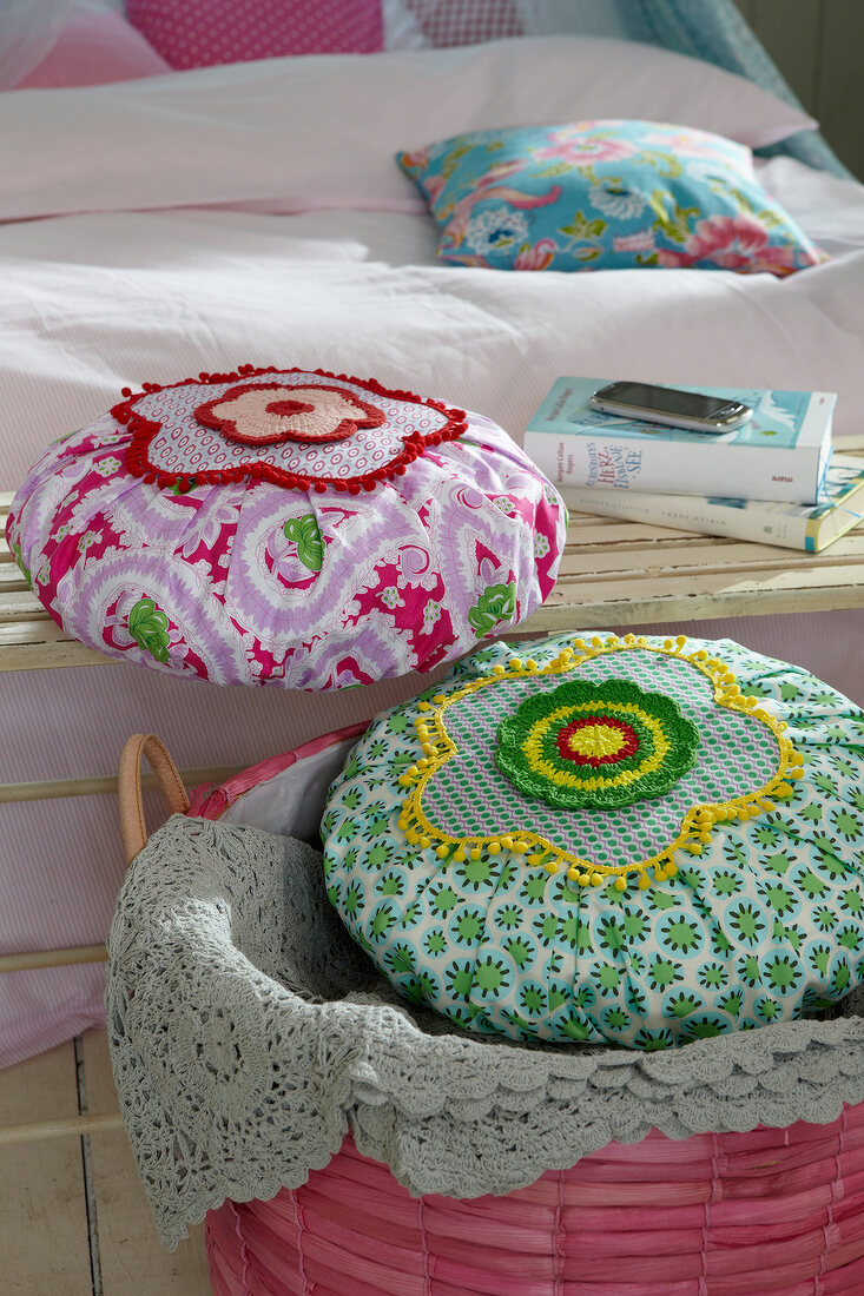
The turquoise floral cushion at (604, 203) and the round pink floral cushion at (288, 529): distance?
~0.80m.
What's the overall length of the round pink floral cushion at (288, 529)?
~0.33m.
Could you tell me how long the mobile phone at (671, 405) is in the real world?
~0.11m.
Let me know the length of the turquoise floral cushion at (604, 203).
~0.40m.
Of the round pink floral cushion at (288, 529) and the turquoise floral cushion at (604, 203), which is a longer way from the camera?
The turquoise floral cushion.
